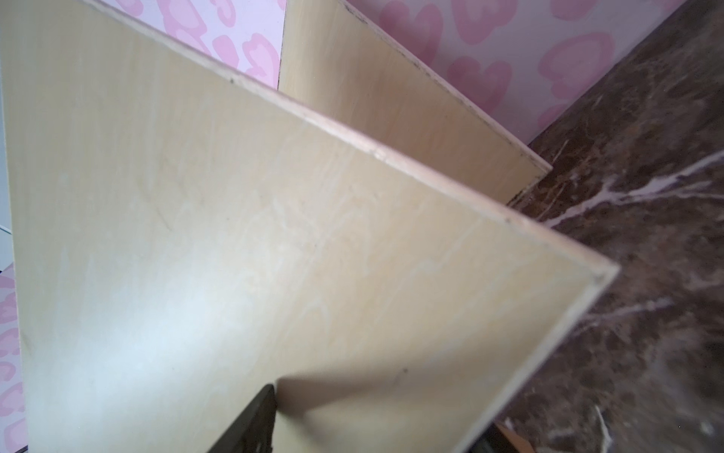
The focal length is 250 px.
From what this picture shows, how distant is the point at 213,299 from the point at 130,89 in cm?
7.5

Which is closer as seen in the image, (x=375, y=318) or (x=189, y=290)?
(x=375, y=318)

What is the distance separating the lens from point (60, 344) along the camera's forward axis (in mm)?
121

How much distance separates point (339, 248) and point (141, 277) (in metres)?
0.09

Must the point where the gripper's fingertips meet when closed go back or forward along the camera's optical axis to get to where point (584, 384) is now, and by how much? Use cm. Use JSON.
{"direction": "forward", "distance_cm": 5.6}

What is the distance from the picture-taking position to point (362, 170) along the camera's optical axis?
67mm

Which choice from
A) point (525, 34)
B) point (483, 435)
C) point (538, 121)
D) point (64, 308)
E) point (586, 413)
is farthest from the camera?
point (538, 121)

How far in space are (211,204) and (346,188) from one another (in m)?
0.05

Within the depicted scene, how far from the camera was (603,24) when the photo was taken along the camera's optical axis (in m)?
0.23

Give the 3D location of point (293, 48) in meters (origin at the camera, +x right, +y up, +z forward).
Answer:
(-0.077, 0.193, 0.295)

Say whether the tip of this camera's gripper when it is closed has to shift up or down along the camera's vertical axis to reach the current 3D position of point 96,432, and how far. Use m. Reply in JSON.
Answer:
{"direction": "down", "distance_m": 0.045}

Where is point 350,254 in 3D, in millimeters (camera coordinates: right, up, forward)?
(-3, -7, 71)

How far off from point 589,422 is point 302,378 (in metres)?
0.17

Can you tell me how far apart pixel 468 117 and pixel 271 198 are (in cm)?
18.2

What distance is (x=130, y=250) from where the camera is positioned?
0.325 feet

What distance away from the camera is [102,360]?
0.11 m

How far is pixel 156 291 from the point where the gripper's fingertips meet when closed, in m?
0.08

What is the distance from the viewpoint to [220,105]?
0.08m

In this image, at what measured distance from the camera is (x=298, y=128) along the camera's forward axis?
7.2 centimetres

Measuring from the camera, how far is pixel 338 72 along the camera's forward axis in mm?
265

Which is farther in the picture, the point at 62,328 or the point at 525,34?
the point at 525,34

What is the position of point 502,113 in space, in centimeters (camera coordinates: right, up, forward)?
(18.1, 13.3, 32.0)

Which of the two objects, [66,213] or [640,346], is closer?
[66,213]

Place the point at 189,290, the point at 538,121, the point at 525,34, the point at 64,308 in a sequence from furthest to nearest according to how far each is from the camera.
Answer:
the point at 538,121 > the point at 525,34 > the point at 64,308 > the point at 189,290

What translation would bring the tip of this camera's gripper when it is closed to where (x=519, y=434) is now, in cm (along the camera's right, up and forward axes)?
(11.1, -8.3, 8.0)

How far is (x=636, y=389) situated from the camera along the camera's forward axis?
0.426ft
